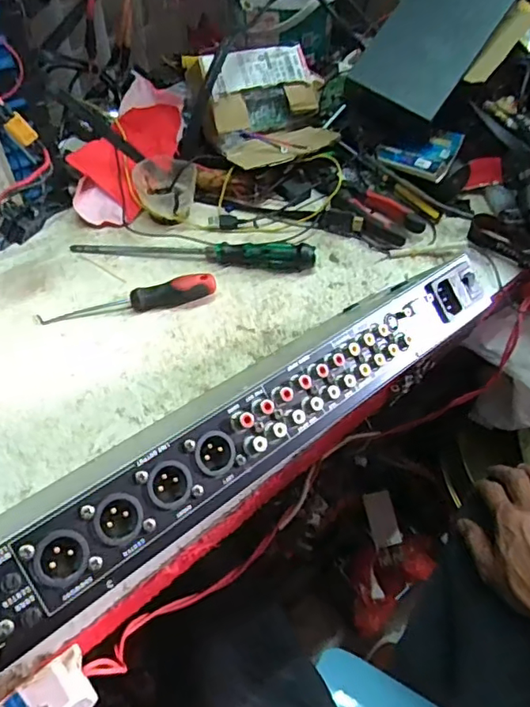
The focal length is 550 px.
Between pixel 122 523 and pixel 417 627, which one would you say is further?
pixel 417 627

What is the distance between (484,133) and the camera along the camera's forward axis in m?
0.589

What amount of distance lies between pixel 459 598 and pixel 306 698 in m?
0.192

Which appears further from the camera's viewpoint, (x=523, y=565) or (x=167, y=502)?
(x=523, y=565)

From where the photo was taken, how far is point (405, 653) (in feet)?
2.135

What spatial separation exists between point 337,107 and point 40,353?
44.8cm

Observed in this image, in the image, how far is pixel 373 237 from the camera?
57.3 centimetres

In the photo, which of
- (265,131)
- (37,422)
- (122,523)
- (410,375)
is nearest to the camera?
(122,523)

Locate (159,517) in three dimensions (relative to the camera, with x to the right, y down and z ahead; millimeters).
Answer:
(-47, 74, 249)

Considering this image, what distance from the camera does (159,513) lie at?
25.0 centimetres

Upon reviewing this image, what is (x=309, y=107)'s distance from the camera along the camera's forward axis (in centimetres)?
64.1

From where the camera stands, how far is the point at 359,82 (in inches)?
23.17

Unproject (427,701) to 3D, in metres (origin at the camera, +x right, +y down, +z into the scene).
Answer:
(0.177, 0.380, 0.605)

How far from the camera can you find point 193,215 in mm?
591

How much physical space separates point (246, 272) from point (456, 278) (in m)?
0.221

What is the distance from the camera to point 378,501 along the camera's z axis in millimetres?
848

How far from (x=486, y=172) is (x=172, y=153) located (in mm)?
343

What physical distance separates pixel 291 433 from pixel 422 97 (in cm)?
43.6

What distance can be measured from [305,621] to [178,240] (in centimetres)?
74.6

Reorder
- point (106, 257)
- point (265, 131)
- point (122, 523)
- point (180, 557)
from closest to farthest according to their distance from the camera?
point (122, 523), point (180, 557), point (106, 257), point (265, 131)

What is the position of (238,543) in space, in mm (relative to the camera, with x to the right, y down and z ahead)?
(-35, 252, 735)

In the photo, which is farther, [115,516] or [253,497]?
[253,497]

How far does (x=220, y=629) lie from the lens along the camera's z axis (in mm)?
540
